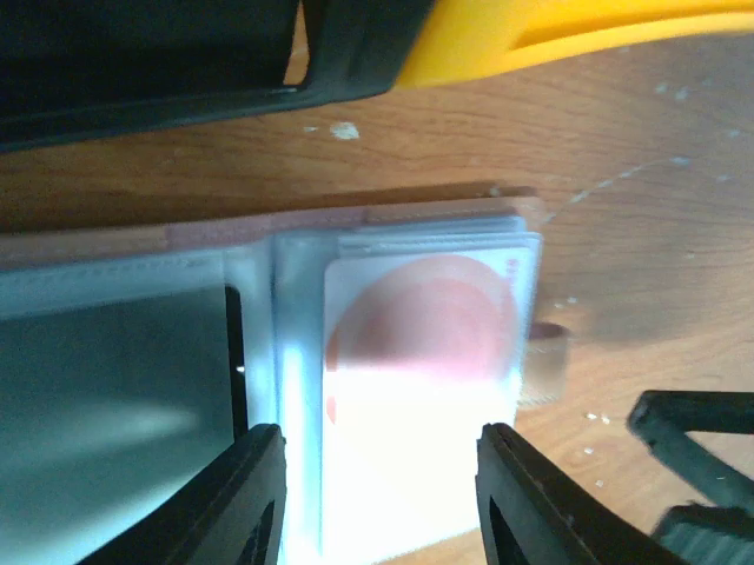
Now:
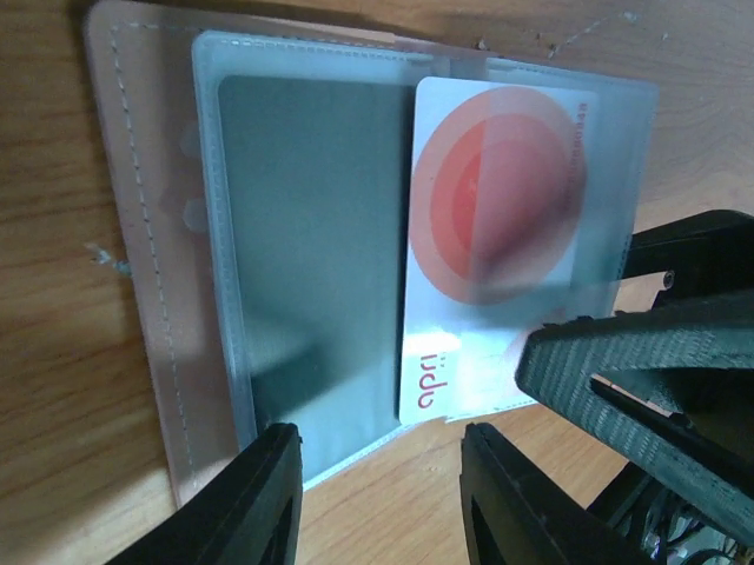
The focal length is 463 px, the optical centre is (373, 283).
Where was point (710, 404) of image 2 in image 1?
out of view
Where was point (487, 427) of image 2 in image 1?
on the gripper
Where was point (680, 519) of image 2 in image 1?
out of view
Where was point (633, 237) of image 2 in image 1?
moved
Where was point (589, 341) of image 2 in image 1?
moved
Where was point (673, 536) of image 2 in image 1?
out of view
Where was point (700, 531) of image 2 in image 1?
out of view
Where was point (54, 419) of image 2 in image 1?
out of view
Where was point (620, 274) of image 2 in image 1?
moved
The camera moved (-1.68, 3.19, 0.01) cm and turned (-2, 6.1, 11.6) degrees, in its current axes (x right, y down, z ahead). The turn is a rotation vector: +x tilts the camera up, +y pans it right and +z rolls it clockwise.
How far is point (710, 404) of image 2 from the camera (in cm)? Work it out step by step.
Match in image 1: out of view, so can't triangulate
Depth ≈ 14.4 cm
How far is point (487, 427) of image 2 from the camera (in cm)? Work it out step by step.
Match in image 1: it moves with the camera, so can't triangulate
Depth ≈ 8.6 cm
